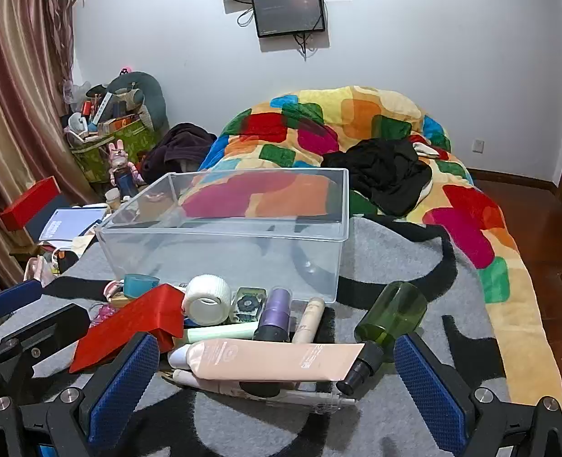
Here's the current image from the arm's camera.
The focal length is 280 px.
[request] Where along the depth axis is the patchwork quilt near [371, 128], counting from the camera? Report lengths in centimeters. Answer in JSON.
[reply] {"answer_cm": 85.7}
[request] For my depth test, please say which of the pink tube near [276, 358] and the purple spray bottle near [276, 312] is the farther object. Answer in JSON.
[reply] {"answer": "purple spray bottle"}
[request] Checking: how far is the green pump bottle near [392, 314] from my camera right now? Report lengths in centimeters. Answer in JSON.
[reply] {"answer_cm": 18.0}
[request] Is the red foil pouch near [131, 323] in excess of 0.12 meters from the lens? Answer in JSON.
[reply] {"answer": true}
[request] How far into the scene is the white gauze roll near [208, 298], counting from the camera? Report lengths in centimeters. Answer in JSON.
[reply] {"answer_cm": 20.8}
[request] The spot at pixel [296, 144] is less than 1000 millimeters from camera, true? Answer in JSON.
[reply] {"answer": true}
